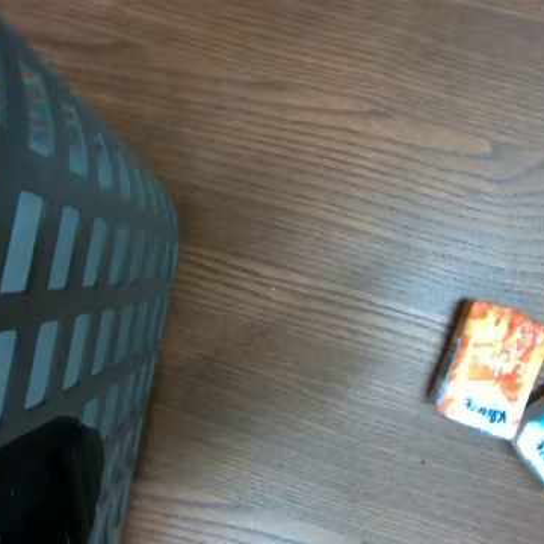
State the distance between the gripper fingertips and the orange pack. Use cm.
23.6 cm
